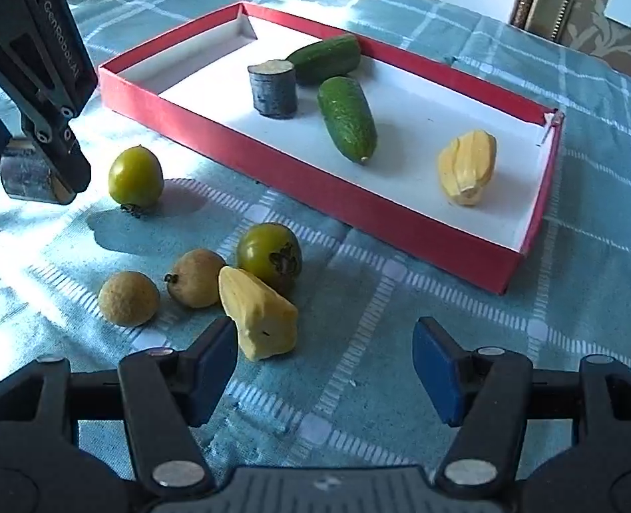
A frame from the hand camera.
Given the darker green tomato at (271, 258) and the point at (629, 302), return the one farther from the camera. point at (629, 302)
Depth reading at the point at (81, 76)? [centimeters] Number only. 15.8
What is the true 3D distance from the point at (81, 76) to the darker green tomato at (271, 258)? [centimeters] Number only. 12.1
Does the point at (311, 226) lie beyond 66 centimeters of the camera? No.
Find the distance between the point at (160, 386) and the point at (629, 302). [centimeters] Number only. 31.1
